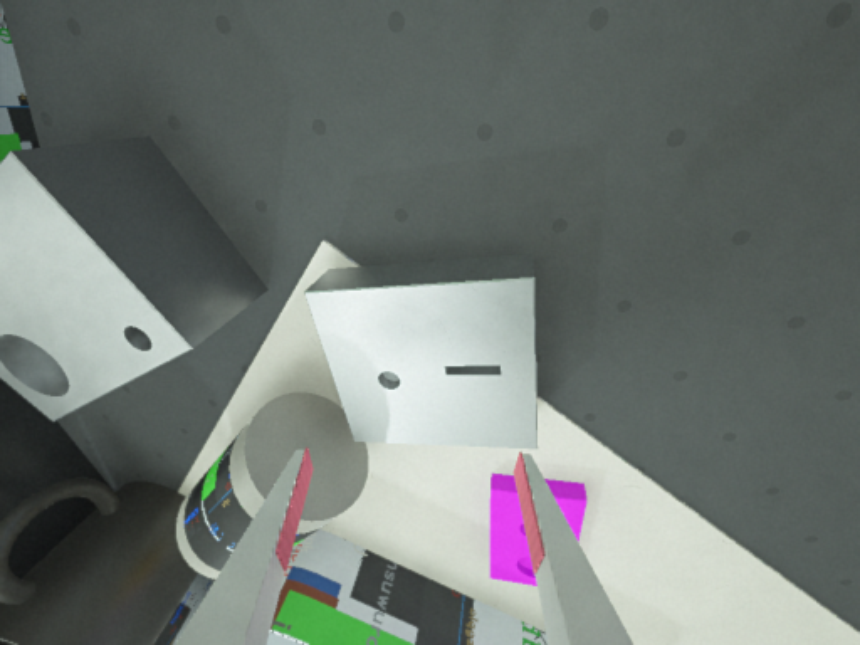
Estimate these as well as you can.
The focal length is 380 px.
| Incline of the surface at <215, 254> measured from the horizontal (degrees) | 90 |
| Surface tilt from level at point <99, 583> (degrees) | 89 |
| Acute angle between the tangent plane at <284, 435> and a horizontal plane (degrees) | 90 |
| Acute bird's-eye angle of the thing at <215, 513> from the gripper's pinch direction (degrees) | 52 |
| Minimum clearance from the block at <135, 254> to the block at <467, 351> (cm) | 3.1 |
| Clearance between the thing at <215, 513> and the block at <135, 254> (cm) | 3.7 |
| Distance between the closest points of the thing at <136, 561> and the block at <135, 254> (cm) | 8.1 |
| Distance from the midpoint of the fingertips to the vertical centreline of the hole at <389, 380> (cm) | 1.7 |
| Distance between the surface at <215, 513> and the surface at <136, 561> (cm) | 12.1 |
